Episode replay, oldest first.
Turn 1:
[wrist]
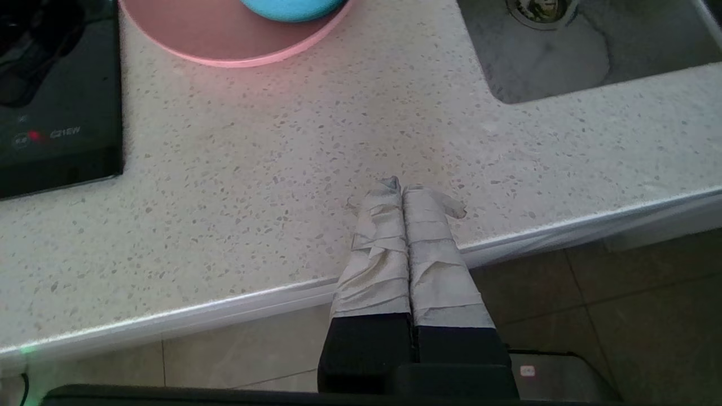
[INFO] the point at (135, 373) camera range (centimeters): 110
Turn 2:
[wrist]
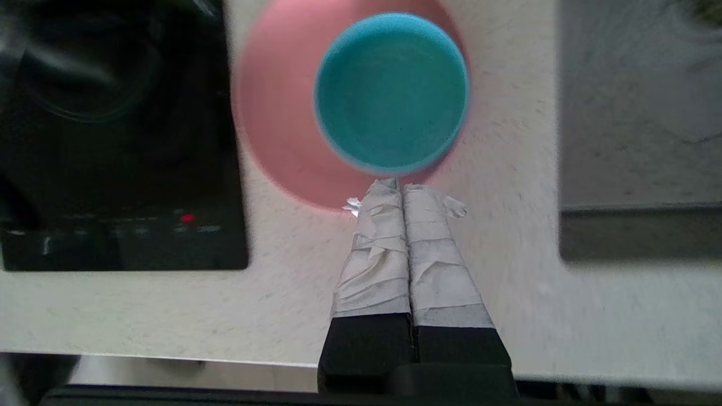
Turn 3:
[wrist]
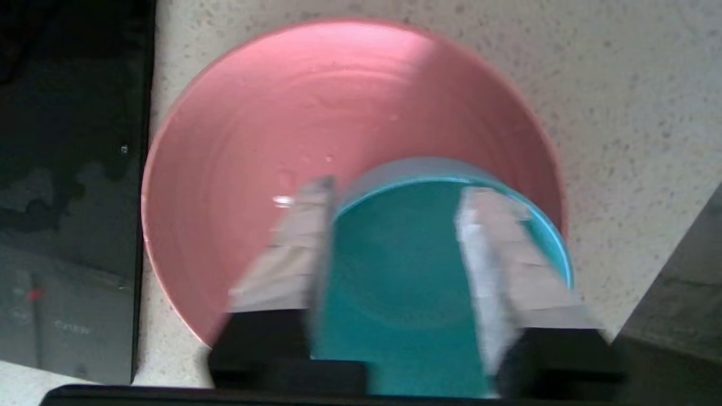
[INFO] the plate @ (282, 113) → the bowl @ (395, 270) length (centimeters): 10
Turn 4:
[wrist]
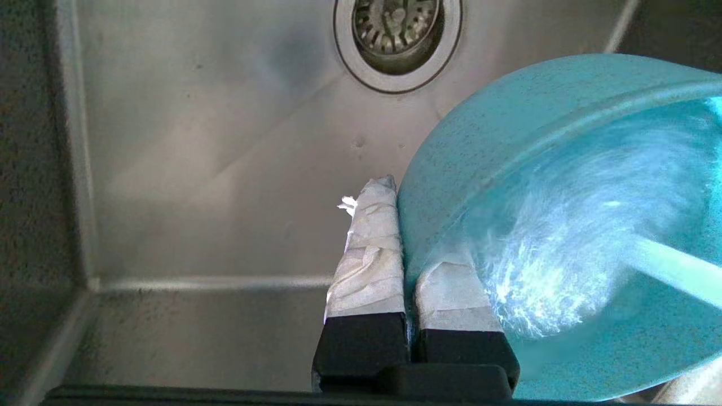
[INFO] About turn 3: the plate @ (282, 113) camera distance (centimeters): 17
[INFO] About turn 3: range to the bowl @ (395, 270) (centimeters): 20
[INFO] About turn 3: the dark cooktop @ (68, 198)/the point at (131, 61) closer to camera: point at (131, 61)
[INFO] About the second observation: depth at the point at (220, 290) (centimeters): 38
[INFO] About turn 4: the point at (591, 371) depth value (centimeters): 14
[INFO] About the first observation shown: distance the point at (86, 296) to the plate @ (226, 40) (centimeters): 22
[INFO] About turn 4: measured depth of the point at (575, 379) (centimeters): 14
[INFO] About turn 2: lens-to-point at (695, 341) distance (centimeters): 30
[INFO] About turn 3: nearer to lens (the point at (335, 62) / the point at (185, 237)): point at (335, 62)
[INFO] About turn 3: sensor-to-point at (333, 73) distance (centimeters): 16
